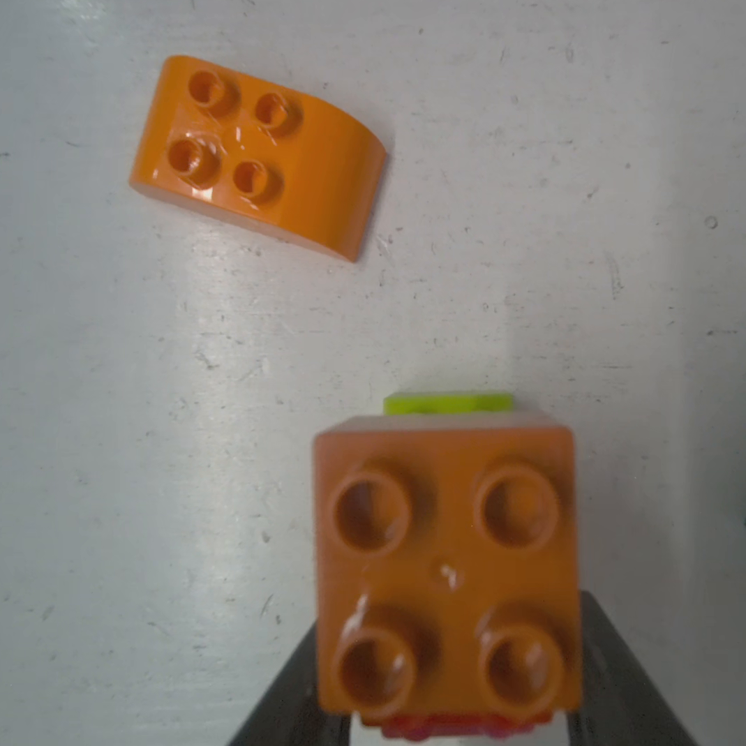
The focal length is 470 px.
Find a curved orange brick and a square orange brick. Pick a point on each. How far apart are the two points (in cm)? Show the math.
Curved orange brick: pixel (258, 155), depth ≈ 11.8 cm
Square orange brick: pixel (443, 549), depth ≈ 6.2 cm
Difference across the image ≈ 8.3 cm
Depth difference = 11.8 - 6.2 = 5.6 cm
Straight-line distance = √(difference across the image² + depth difference²) = √(8.3² + 5.6²) = 10.0 cm
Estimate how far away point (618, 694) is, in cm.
6.5
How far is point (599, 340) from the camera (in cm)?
13.3
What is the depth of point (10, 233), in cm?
13.2
